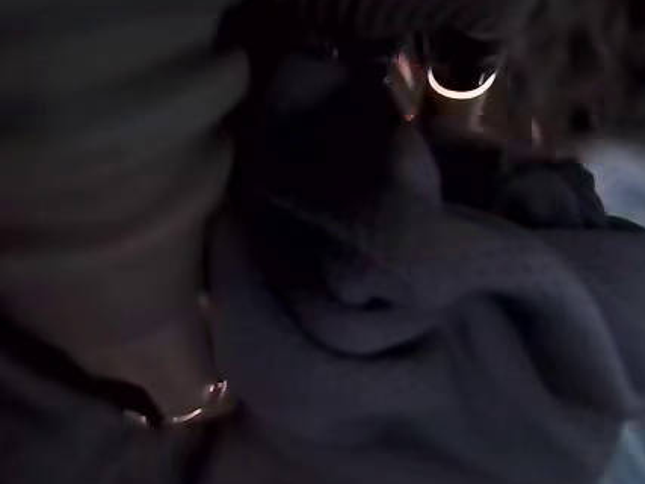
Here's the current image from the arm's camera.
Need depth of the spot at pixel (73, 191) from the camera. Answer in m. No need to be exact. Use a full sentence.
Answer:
Along the camera's viewing axis, the spot at pixel (73, 191) is 0.06 meters out.
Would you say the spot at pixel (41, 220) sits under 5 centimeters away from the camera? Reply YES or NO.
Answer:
NO
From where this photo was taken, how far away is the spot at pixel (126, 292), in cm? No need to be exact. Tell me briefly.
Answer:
The depth of the spot at pixel (126, 292) is 7 centimeters.
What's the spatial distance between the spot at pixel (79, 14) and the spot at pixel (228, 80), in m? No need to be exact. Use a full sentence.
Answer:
The direct distance between the spot at pixel (79, 14) and the spot at pixel (228, 80) works out to 0.02 meters.
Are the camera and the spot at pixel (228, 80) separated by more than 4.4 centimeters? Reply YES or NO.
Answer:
YES
